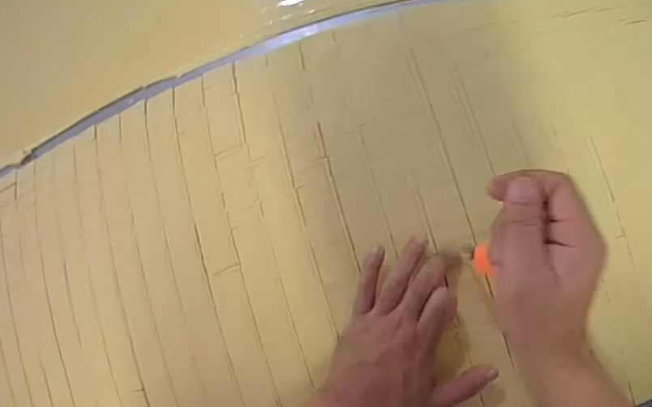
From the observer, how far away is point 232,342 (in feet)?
1.614

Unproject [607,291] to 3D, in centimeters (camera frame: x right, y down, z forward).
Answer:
(27.8, 8.2, 43.4)

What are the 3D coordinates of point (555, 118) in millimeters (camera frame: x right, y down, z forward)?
(234, -96, 480)

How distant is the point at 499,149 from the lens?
1.589ft

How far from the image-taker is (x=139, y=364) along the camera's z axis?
20.22 inches

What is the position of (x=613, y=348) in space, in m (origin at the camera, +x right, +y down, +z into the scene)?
(0.282, 0.140, 0.420)

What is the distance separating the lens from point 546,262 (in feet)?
0.916

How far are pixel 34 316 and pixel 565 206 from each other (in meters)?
0.620

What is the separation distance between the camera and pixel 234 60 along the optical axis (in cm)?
56.3

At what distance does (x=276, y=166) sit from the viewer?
0.524m

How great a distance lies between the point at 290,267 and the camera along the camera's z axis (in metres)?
0.499

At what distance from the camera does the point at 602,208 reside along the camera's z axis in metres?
0.453

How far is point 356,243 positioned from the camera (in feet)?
1.603
